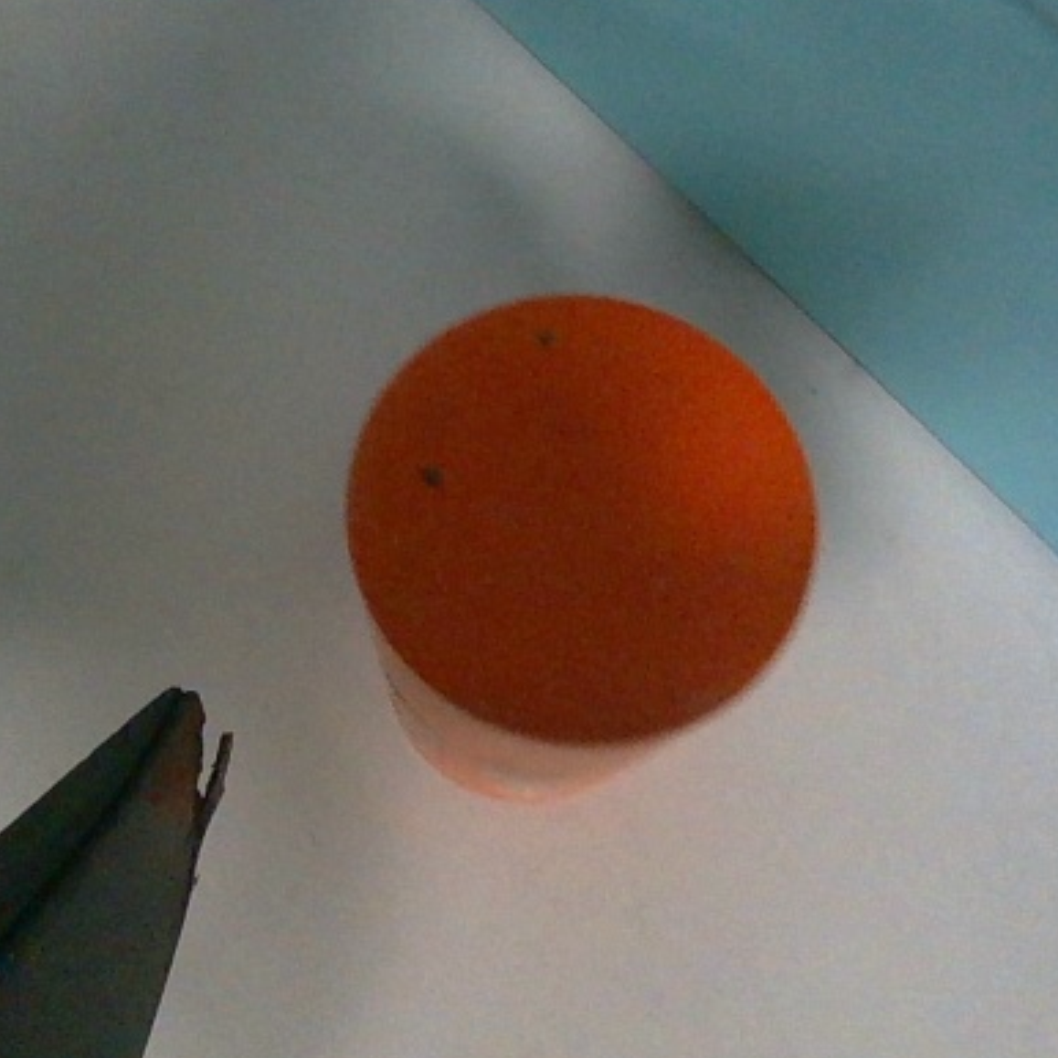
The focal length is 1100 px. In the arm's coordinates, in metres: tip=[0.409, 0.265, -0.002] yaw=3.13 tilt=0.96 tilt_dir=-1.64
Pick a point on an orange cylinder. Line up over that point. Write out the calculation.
Orange cylinder: pixel (582, 516)
Where the gripper would land: (599, 699)
Gap right in the image ≈ -0.002 m
Gap up in the image ≈ 0.016 m
Image right, in the arm's axes = (cos(yaw), sin(yaw)) = (cos(3.13), sin(3.13)) = (-1.000, 0.012)
Image up, in the arm's axes = (-sin(yaw), cos(yaw)) = (-0.012, -1.000)
Move = gap right × image right + gap up × image up = -0.002 × (-1.000, 0.012) + 0.016 × (-0.012, -1.000) = (0.002, -0.016) m
Target = tip + move = (0.409, 0.265) + (0.002, -0.016) = (0.411, 0.249) m
Distance to move = √(0.002² + (-0.016)²) = 0.016 m
Lined up to begin with (within 0.02 m)? 0.016 < 0.02, so yes
